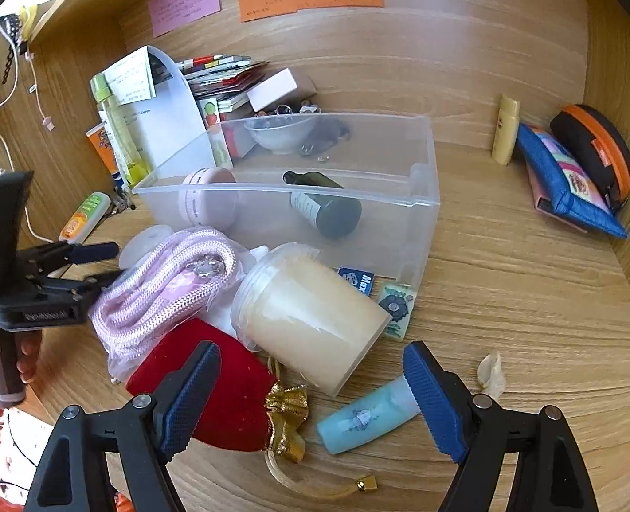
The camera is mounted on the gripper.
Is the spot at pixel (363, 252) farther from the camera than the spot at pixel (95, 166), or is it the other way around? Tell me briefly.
The spot at pixel (95, 166) is further.
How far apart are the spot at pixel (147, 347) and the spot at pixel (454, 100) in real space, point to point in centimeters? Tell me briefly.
I'd say 44.6 centimeters.
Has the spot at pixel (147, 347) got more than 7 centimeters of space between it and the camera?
yes
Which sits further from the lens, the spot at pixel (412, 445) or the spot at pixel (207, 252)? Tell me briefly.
The spot at pixel (207, 252), it's more distant.
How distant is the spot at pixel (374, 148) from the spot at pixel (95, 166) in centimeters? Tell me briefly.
The distance is about 45.5 centimeters.
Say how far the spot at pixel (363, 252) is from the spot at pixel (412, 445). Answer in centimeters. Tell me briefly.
Straight line: 12.8 centimeters.
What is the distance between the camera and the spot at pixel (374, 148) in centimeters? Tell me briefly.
28.1 centimeters, roughly.
